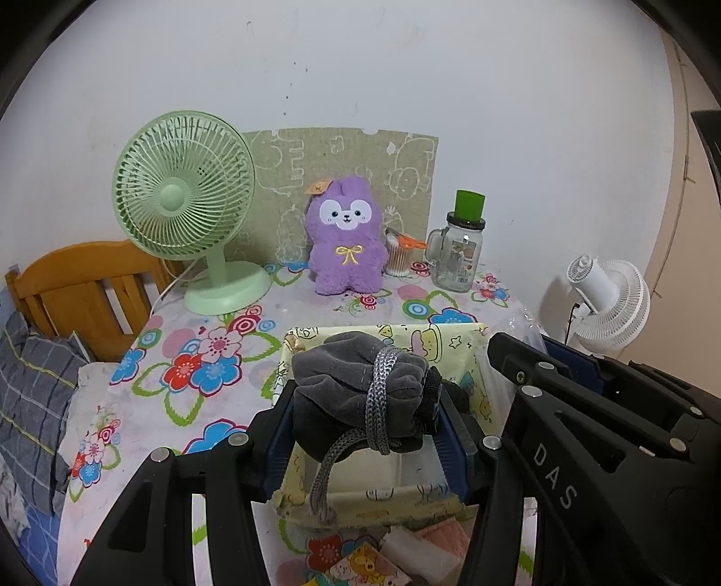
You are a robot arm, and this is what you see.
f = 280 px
Question: How far does the spot at (385, 134) lie from the point of view of this shot, in mm?
Answer: 455 mm.

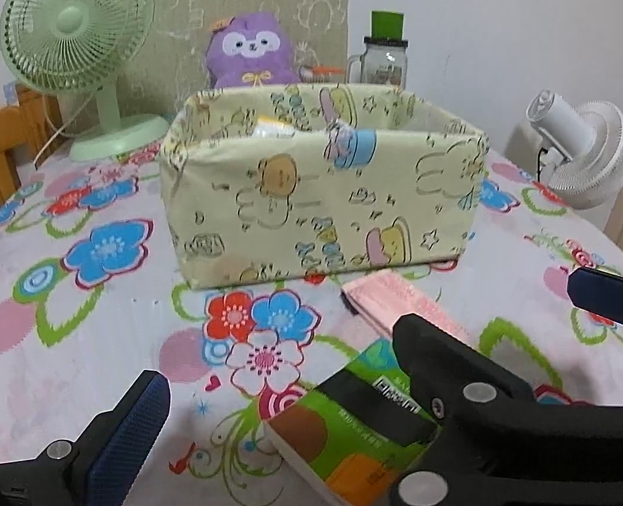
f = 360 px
Question: How far does the spot at (331, 141) lie from the point of view of this shot, in mm?
Answer: 180 mm.

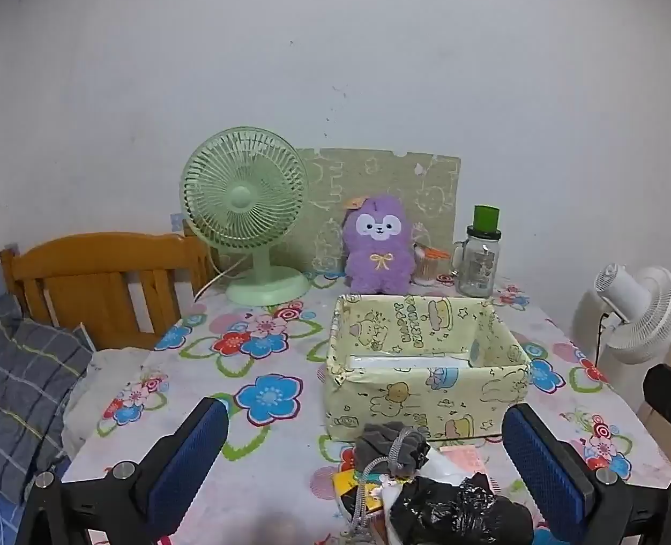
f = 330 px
Question: How far does the spot at (385, 528) lie from the point of view of this shot, in mm?
Answer: 190 mm.

